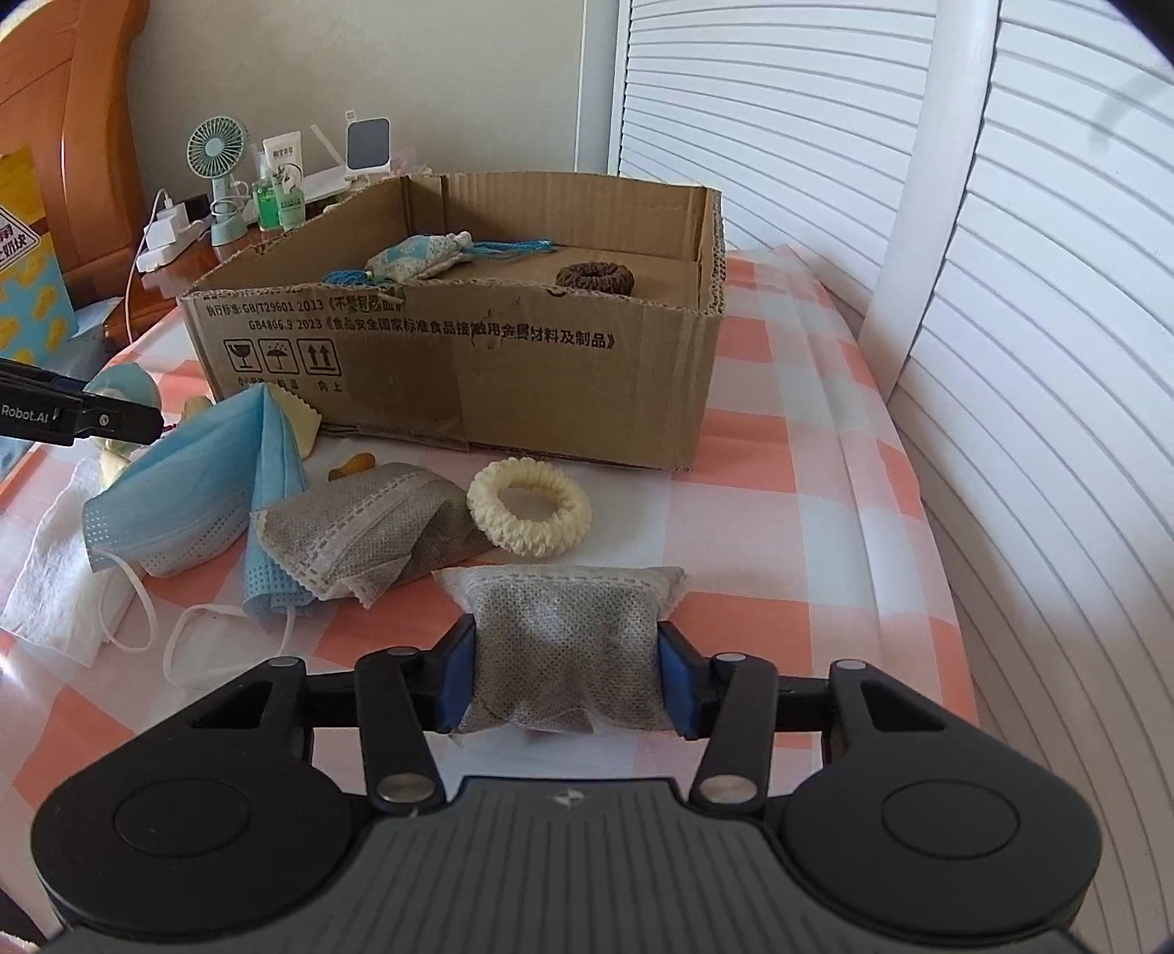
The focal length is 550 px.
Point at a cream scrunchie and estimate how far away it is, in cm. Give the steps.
Location: (527, 538)
Opposite edges: (477, 475), (580, 541)
Apparent size = √((580 − 477)² + (541 − 475)²) = 122 px
Actual size ≈ 4.4 cm
Distance = focal length × actual size ÷ apparent size = 550 × 4.4 ÷ 122 = 19.8 cm
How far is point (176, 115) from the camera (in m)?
0.608
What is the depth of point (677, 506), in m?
0.219
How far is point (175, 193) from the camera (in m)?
0.715
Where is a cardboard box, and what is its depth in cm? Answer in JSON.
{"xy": [495, 356], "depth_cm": 20.1}
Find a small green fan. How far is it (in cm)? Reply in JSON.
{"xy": [218, 140], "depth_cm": 56.4}
